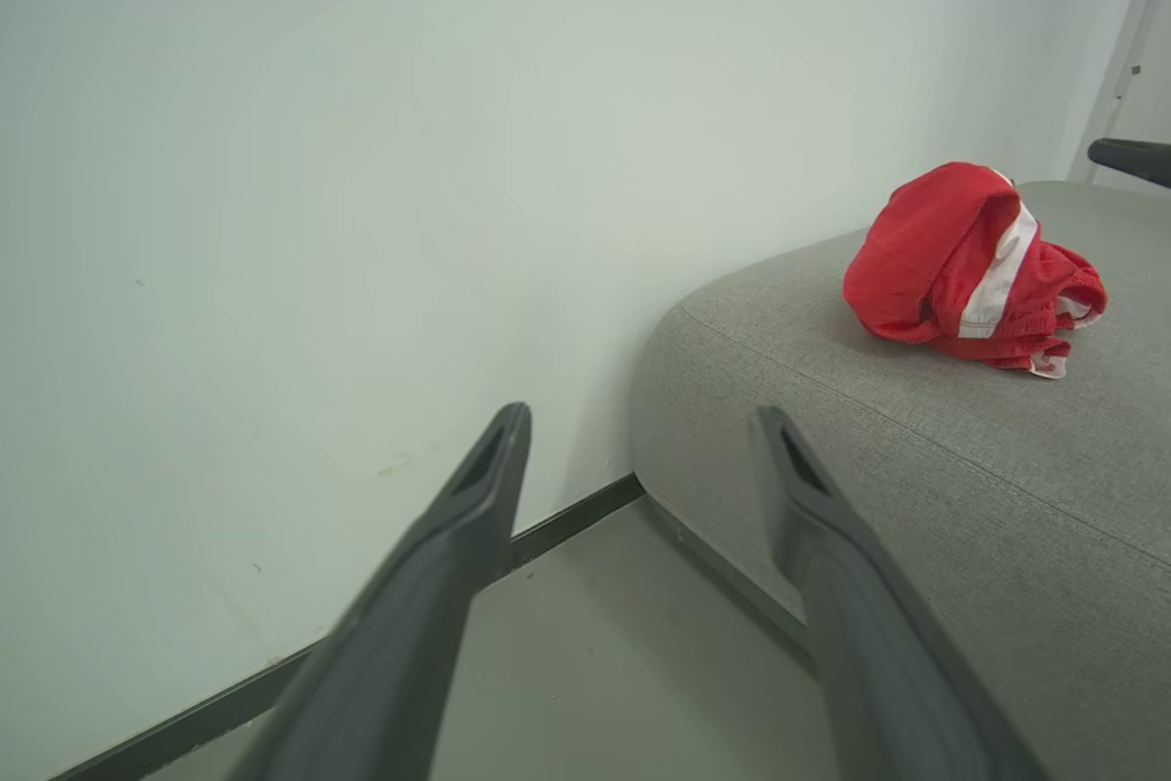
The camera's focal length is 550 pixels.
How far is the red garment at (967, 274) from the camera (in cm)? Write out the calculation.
Actual size ≈ 14.8 cm
Opposite edges: (879, 217), (1055, 330)
Size in the image = √((1055 − 879)² + (330 − 217)²) = 209 px
Depth = focal length × actual size ÷ size in the image = 550 × 14.8 ÷ 209 = 38.9 cm
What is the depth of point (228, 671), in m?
0.473
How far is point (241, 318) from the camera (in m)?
0.364
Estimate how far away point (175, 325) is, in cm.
33.9
